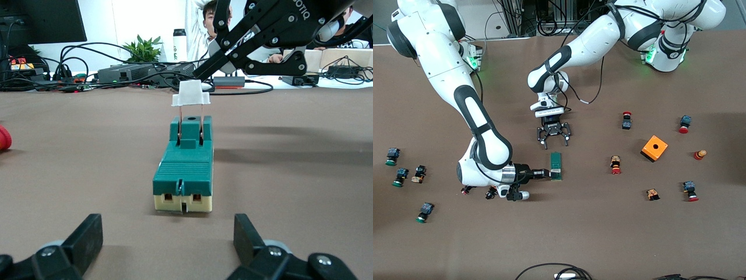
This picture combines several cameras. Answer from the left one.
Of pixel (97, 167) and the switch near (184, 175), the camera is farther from pixel (97, 167).
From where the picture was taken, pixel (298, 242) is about 14.4 cm away.
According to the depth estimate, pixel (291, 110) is 42.7 cm from the camera.
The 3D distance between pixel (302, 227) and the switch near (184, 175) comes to 9.1 cm.
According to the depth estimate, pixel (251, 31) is 24.6 cm from the camera.
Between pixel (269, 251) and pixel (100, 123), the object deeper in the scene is pixel (100, 123).
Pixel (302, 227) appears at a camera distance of 15.6 cm.
